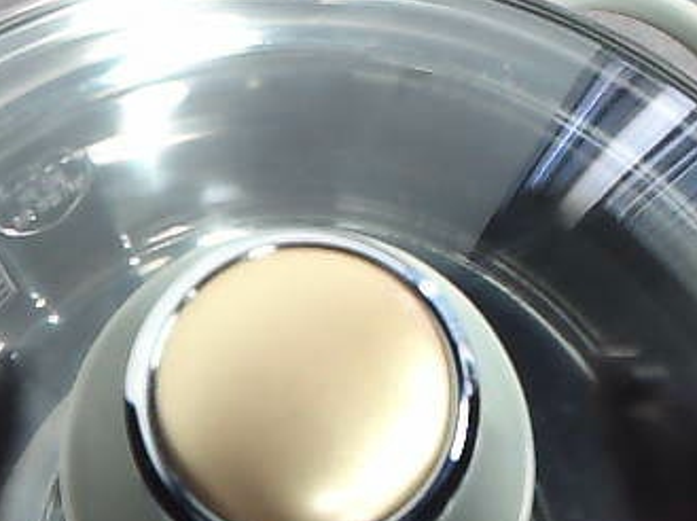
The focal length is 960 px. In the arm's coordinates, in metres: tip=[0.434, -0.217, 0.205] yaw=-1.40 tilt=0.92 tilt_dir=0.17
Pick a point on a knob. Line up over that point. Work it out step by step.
Knob: pixel (304, 416)
Going straight down, the gripper lands at: (311, 375)
Gap right in the image ~ 0.000 m
Gap up in the image ~ -0.008 m
Image right, in the arm's axes = (cos(yaw), sin(yaw)) = (cos(-1.40), sin(-1.40)) = (0.170, -0.985)
Image up, in the arm's axes = (-sin(yaw), cos(yaw)) = (0.985, 0.170)
Move = gap right * image right + gap up * image up = 0.000 * (0.170, -0.985) + (-0.008) * (0.985, 0.170) = (-0.008, -0.001) m
Target = tip + move = (0.434, -0.217) + (-0.008, -0.001) = (0.426, -0.218) m
Distance to move = sqrt((-0.008)**2 + (-0.001)**2) = 0.008 m
Lined up before the move (within 0.02 m)? 0.008 < 0.02, so yes
